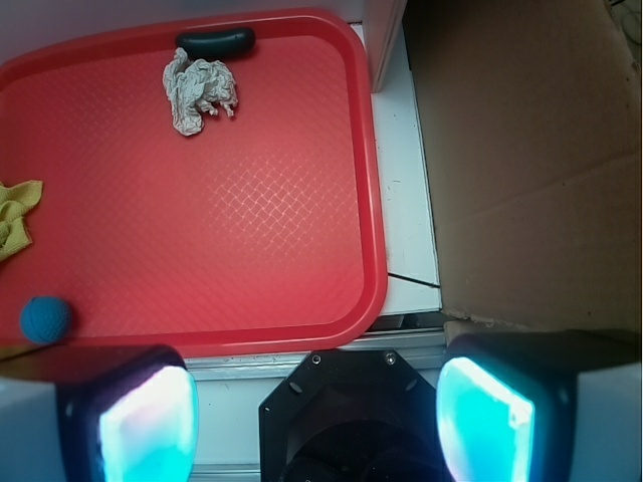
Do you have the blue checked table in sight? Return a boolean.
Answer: False
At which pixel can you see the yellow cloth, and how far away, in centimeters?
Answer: (15, 216), 29.3 cm
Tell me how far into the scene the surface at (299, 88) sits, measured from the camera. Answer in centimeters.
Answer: 30.8 cm
